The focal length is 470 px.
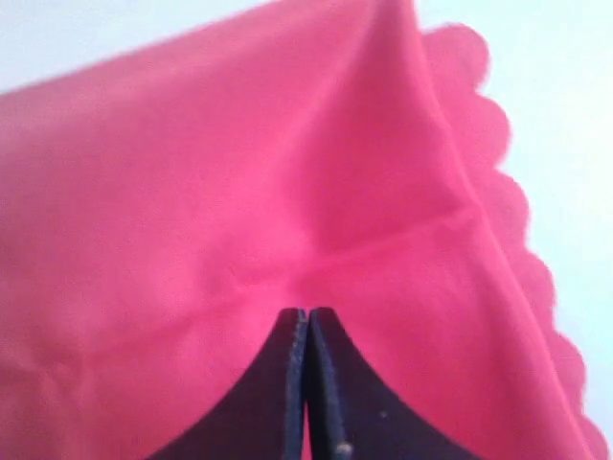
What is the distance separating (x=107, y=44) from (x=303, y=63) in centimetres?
9.7

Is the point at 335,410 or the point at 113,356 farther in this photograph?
the point at 113,356

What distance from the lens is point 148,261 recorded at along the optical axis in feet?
0.69

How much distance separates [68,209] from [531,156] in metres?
0.21

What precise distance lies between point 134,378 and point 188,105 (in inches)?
4.89

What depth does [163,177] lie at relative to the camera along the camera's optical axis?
219 mm

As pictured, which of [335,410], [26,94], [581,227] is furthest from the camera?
[26,94]

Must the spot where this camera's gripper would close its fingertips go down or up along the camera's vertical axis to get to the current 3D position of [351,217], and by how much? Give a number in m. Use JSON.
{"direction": "up", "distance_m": 0.031}

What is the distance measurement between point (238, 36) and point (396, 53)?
7.5 cm

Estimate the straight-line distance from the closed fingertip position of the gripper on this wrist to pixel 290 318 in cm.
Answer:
1.6

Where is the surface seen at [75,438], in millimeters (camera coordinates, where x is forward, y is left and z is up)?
(200, 96, -95)

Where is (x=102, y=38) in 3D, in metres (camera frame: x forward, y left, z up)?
(0.235, 0.099, 0.085)

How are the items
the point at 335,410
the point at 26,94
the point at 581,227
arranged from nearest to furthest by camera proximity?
the point at 335,410 → the point at 581,227 → the point at 26,94

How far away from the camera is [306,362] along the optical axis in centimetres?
9.7

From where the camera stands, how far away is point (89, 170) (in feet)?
0.73

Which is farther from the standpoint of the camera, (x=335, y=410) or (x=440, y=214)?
(x=440, y=214)

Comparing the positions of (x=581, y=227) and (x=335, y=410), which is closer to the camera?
(x=335, y=410)

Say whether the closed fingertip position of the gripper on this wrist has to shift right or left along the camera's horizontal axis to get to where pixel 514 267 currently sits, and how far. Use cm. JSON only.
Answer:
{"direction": "right", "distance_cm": 8.8}

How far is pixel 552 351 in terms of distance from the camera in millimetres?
197

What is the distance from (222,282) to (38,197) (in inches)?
3.76

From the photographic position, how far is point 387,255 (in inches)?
8.20

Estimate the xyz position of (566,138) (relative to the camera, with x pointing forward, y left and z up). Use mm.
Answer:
(211, -116, 32)

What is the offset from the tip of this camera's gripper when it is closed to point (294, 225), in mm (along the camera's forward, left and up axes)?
(94, 6, 27)

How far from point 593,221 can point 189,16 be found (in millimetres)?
208

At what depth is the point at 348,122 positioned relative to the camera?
220mm

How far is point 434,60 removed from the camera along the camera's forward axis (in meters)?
0.22

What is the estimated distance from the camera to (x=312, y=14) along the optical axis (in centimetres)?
22.5
